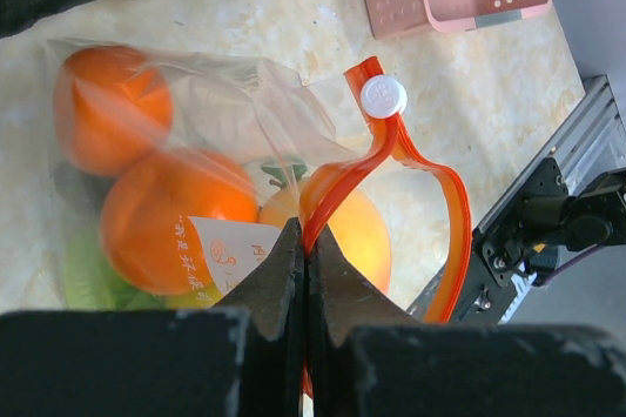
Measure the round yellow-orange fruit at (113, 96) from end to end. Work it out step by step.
Real size: about 8.0 cm
Endpoints: (113, 46), (113, 175)
Size in pixels = 175 - 46 = 129 px
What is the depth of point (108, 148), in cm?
25.8
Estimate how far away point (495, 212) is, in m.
0.58
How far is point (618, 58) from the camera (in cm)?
70.9
